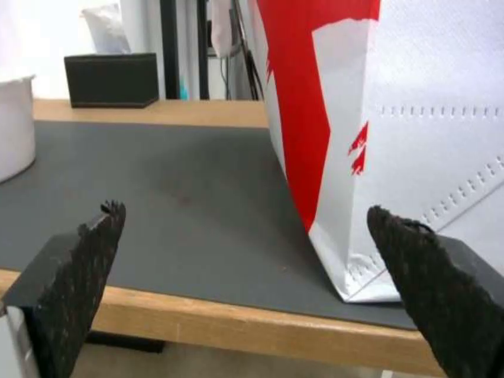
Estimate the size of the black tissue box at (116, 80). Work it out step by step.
Actual size ~ 22.6 cm
Edge pixels: (67, 82), (157, 80)
Size in pixels = sqrt((157 - 67)**2 + (82 - 80)**2) = 90 px
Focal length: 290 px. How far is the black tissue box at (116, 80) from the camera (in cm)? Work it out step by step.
Depth = focal length * actual size / size in pixels = 290 * 22.6 / 90 = 72.8 cm
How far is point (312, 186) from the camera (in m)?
0.209
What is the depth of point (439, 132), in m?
0.169
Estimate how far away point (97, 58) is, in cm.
70.2
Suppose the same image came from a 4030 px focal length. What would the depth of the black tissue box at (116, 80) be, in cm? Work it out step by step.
Depth = focal length * actual size / size in pixels = 4030 * 22.6 / 90 = 1012.0 cm
